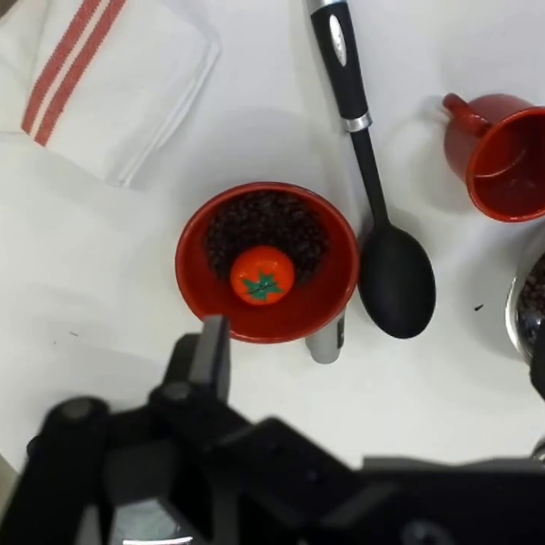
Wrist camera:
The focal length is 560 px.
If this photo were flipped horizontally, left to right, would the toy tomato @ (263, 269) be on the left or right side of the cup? Right
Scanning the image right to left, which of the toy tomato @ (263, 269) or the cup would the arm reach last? The toy tomato
